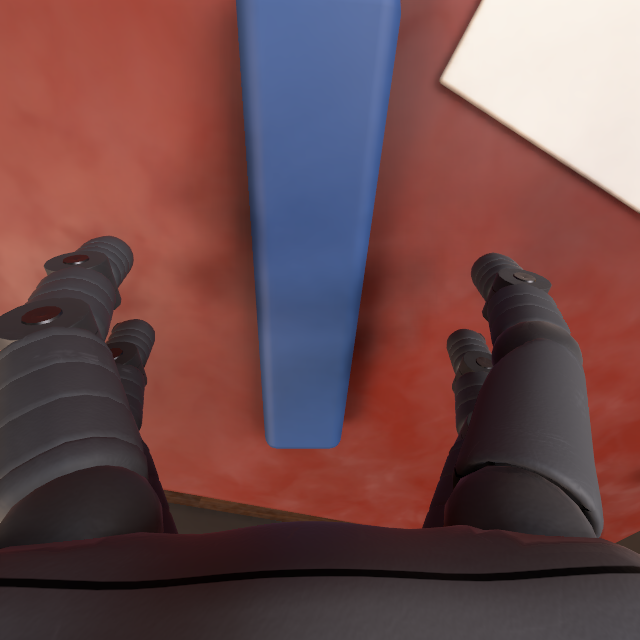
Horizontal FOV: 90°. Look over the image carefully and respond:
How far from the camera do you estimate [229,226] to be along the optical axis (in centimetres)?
14.6

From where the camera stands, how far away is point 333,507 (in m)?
0.289

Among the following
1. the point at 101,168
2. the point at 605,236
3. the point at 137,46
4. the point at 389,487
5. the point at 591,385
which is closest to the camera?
the point at 137,46

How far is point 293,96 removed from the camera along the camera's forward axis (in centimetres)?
10.2

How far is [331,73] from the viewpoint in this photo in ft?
0.324

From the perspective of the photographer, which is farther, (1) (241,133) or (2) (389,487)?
(2) (389,487)

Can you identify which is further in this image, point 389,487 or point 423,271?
point 389,487

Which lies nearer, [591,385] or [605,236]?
[605,236]

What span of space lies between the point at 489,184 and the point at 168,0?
13.6 cm

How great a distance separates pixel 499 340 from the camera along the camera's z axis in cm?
8.3

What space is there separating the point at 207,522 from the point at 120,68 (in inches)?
79.63

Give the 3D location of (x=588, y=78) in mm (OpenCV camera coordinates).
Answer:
(99, -89, 117)

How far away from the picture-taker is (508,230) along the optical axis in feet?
0.496

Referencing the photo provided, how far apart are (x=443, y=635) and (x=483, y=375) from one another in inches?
4.14

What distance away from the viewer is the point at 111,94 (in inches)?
4.62

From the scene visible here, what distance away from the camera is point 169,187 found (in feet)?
0.445

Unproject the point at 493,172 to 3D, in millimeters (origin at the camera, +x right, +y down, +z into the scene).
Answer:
(74, -63, 137)

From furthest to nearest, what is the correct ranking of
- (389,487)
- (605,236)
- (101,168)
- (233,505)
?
(233,505) > (389,487) > (605,236) > (101,168)

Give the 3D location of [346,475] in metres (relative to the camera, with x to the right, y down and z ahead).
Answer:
(0.022, 0.128, 0.261)

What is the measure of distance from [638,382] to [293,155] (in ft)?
0.861

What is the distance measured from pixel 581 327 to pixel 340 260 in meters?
0.155

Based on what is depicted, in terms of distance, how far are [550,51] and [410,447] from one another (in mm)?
233

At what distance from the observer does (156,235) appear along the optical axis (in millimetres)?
147
